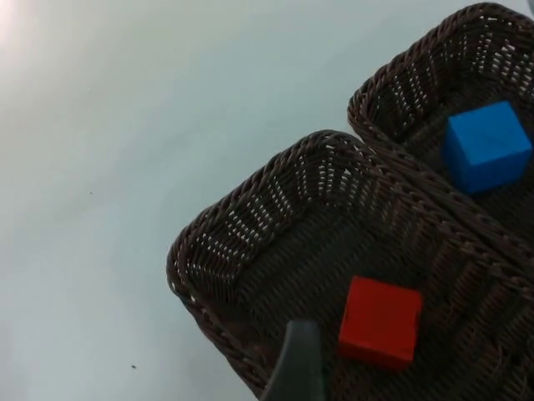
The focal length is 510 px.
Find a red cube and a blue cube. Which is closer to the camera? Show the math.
Red cube: pixel (380, 319), depth ~ 35.2 cm
Blue cube: pixel (486, 146), depth ~ 40.0 cm
Depths: 35.2 < 40.0
Closer: red cube
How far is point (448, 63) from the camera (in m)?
0.48
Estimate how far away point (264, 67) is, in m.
0.55
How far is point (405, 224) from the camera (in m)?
0.41
